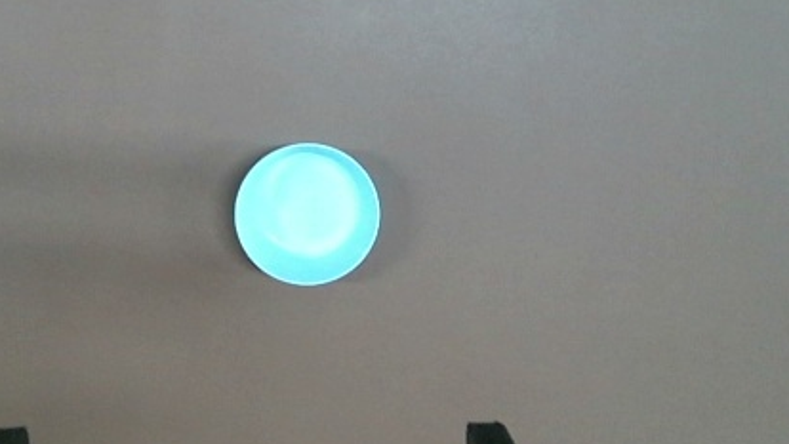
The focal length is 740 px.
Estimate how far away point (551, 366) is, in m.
0.67
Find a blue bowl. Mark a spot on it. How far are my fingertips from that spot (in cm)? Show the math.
Where the fingertips would meet: pixel (249, 437), depth ≈ 16.4 cm
Blue bowl: pixel (307, 199), depth ≈ 64.1 cm
Ahead = object depth - fingertip depth = 64.1 - 16.4 = 47.7 cm
Right of the fingertips ≈ 1.9 cm
Down from the fingertips ≈ -3.3 cm
Distance = sqrt(ahead^2 + right^2 + down^2) = sqrt(47.7^2 + 1.9^2 + (-3.3)^2) = 47.9 cm
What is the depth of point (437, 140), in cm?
64.4
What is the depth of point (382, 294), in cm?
66.4
